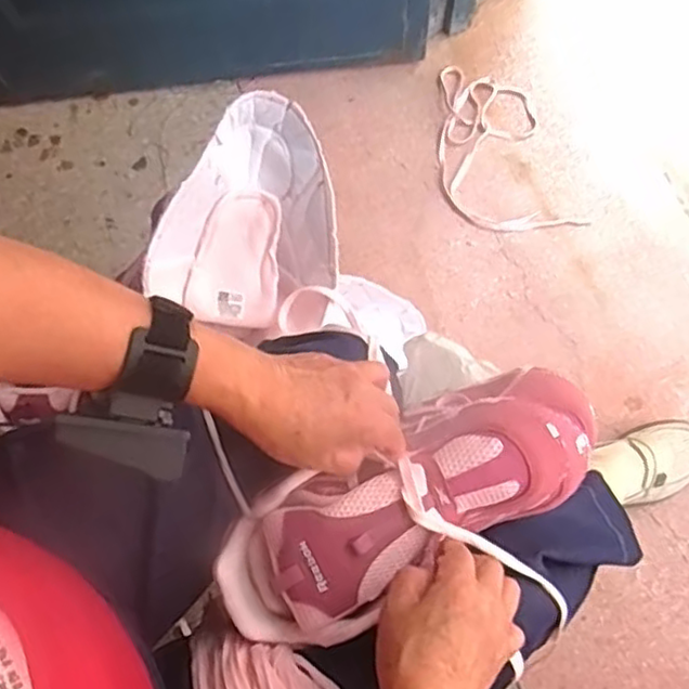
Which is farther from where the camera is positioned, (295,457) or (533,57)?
(533,57)

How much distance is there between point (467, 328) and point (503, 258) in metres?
0.117

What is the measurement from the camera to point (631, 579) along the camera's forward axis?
0.879 meters

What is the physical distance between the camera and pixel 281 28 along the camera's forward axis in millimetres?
981

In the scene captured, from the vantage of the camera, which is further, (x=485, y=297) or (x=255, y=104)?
(x=485, y=297)

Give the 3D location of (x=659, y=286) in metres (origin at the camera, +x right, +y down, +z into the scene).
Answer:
(0.442, -0.081, 0.995)

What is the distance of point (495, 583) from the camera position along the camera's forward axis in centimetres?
44.0

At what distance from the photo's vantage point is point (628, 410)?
941 mm

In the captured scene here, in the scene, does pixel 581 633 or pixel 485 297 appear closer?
pixel 581 633

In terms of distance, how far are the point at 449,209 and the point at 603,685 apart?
0.645 meters

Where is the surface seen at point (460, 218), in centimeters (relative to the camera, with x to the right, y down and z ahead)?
(16.7, -18.1, 101.8)

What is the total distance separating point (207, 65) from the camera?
1.026m

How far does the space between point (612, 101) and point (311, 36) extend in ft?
1.585

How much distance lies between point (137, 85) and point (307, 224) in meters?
0.564

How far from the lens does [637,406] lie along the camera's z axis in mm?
944

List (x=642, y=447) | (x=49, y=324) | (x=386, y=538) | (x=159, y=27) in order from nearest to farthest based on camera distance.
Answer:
(x=49, y=324)
(x=386, y=538)
(x=642, y=447)
(x=159, y=27)

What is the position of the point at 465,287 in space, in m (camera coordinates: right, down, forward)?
(0.168, -0.079, 0.983)

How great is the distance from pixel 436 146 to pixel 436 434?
658 millimetres

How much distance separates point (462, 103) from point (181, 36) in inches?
16.42

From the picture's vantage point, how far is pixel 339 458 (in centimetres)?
43.2

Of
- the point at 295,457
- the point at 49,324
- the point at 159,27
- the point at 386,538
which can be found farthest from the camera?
the point at 159,27

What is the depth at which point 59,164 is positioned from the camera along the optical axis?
1.044m

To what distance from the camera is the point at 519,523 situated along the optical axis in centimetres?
57.0
